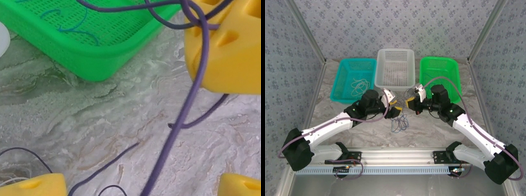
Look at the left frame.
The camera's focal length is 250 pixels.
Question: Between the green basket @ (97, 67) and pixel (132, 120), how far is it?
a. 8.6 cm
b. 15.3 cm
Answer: a. 8.6 cm

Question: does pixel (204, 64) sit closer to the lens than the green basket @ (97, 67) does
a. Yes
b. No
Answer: a. Yes

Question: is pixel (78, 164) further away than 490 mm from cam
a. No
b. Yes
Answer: a. No

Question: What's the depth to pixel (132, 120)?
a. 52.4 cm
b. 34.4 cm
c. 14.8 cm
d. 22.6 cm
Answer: b. 34.4 cm

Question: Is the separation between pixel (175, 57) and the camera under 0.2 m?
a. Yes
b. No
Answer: b. No

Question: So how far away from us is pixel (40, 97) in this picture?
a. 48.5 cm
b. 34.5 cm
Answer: b. 34.5 cm

